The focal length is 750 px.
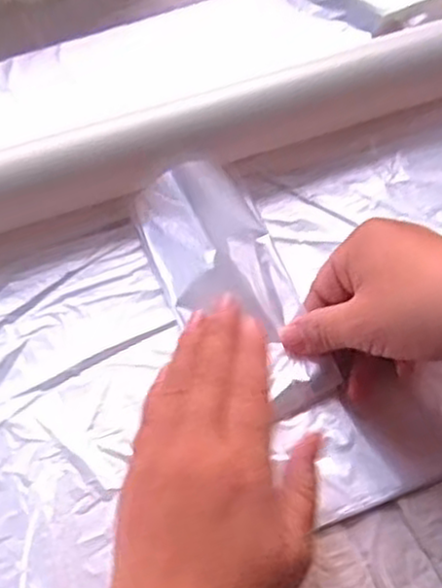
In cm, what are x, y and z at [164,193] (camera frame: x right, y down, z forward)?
(-2.8, -5.0, 38.0)

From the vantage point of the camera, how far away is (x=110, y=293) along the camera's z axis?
0.38m

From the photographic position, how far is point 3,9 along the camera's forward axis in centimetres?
46.8

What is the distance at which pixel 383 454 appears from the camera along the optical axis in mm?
342

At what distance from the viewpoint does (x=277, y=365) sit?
0.36 metres

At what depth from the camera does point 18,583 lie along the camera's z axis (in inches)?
12.53

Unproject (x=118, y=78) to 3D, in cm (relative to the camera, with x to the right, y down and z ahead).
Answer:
(-5.7, -12.1, 43.5)

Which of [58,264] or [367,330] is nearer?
[367,330]

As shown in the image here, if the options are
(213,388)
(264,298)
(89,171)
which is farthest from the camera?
(89,171)

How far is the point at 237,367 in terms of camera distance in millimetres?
312

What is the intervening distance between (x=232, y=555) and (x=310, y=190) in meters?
0.21

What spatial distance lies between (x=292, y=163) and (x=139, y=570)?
23.7 centimetres

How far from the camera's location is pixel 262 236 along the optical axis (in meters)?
0.38

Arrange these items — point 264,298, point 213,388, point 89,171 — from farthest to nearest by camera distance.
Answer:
1. point 89,171
2. point 264,298
3. point 213,388

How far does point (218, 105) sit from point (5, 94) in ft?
0.39

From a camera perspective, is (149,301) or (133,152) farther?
(133,152)

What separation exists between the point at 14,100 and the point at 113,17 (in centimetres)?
8.4

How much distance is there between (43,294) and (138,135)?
107mm

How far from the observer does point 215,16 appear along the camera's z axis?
0.46 m

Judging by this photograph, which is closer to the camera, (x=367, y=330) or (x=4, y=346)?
(x=367, y=330)

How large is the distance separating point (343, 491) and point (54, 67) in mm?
285

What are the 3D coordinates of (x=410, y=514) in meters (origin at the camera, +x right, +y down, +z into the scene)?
(0.087, 0.102, 0.332)

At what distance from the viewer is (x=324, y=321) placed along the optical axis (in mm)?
336
